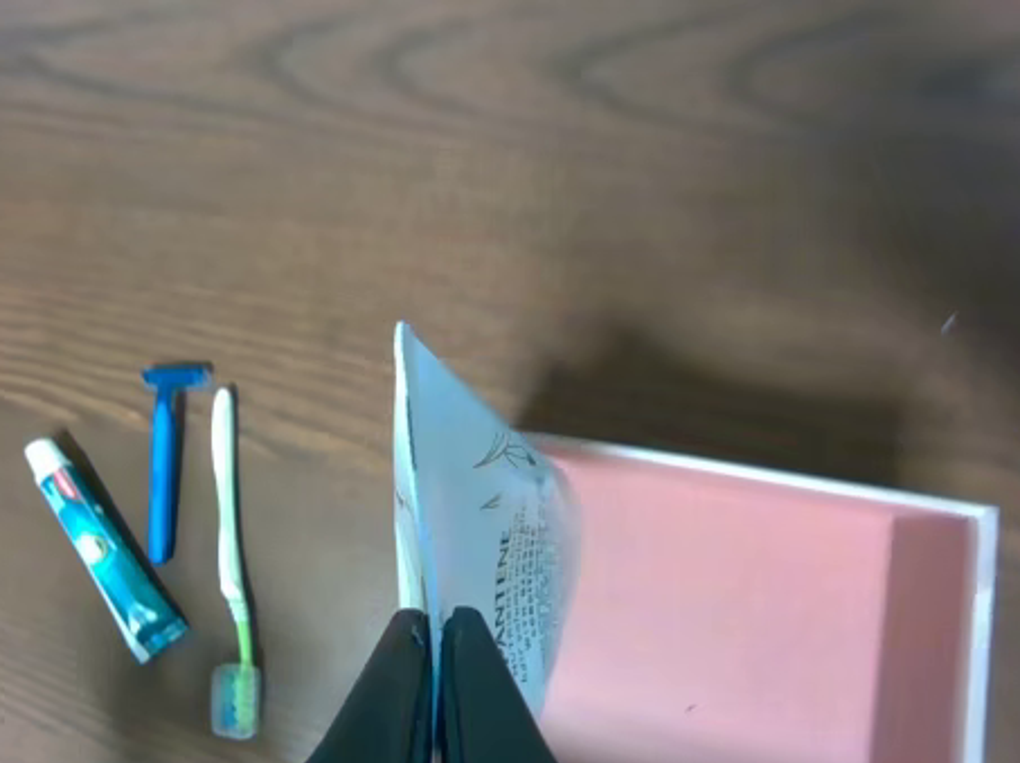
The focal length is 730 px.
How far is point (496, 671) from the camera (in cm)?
7.4
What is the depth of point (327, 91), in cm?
45.5
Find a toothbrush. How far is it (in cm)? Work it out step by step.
Position in the image: (235, 676)
Endpoints: (236, 392), (236, 739)
Size in the image = 739 - 392 = 347 px
True size ~ 19.0 cm
Distance = focal length * true size / size in the image = 730 * 19.0 / 347 = 40.0 cm
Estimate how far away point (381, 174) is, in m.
0.436
